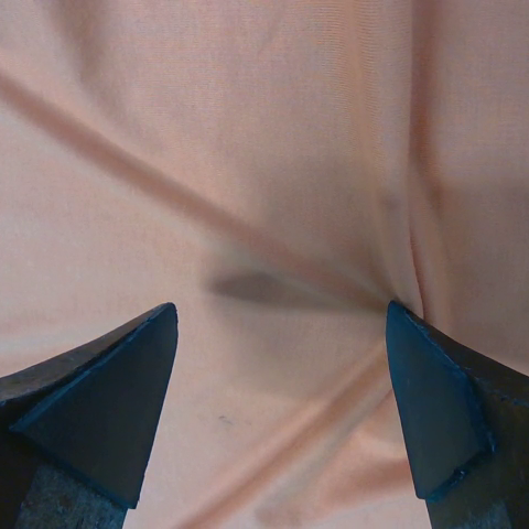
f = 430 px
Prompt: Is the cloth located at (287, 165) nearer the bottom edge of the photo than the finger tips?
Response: no

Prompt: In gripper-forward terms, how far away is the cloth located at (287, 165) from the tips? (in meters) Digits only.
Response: 0.030

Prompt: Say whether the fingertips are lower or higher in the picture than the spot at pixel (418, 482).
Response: higher

